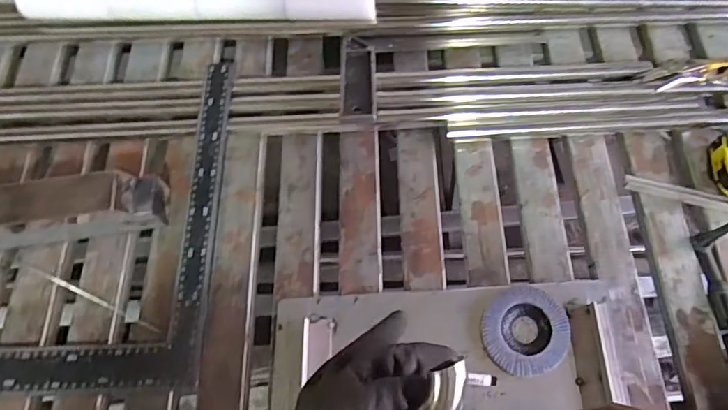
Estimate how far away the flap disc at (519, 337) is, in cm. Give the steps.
Endpoints: (525, 285), (525, 377)
True size ≈ 10.3 cm
Size in the image = 377 - 285 = 92 px
Focal length ≈ 510 px
Depth = focal length * true size / size in the image = 510 * 10.3 / 92 = 57.1 cm
